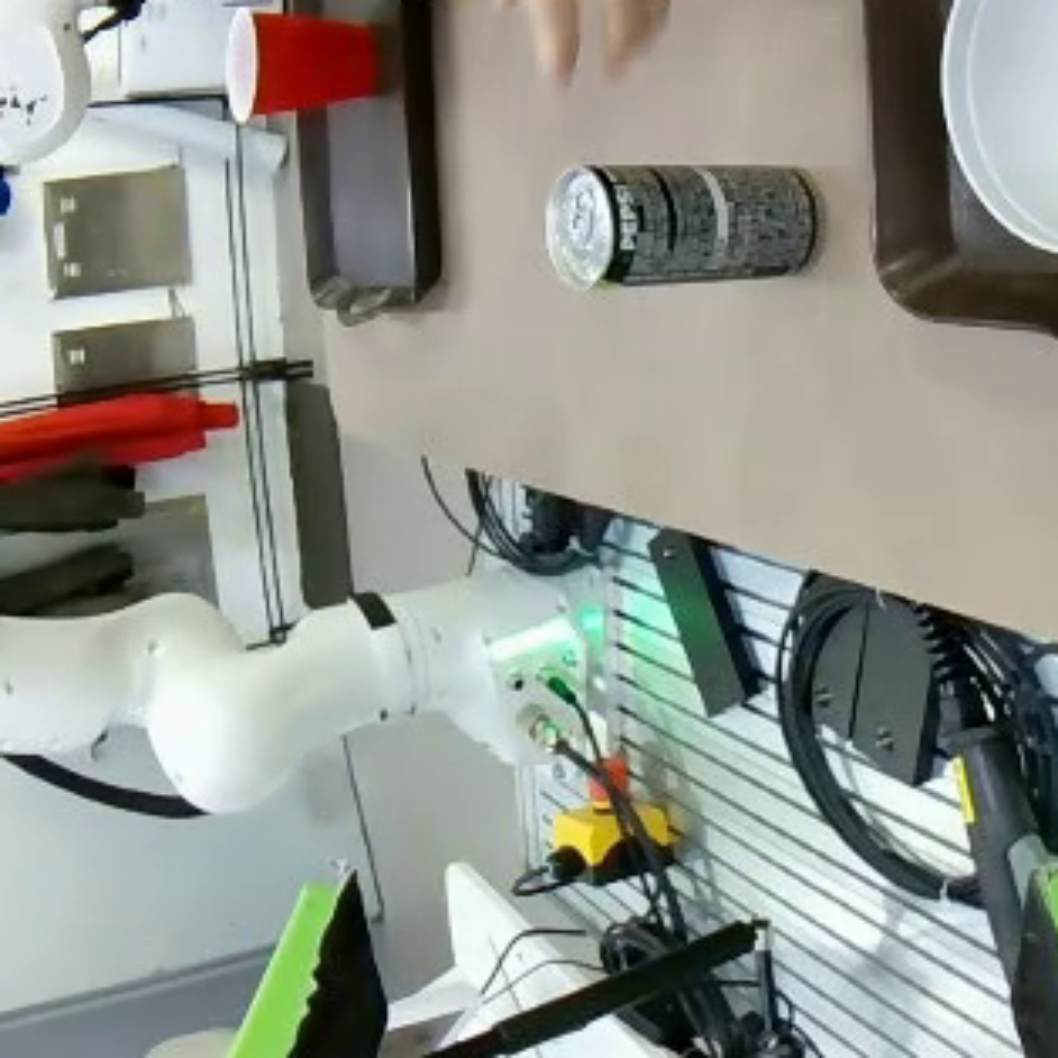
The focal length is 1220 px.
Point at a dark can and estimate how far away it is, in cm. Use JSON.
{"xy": [621, 224], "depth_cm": 47.4}
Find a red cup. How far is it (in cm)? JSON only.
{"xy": [294, 65], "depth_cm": 84.9}
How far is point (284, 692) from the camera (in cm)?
97.7
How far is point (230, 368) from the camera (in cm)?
398.3
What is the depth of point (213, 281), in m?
3.87
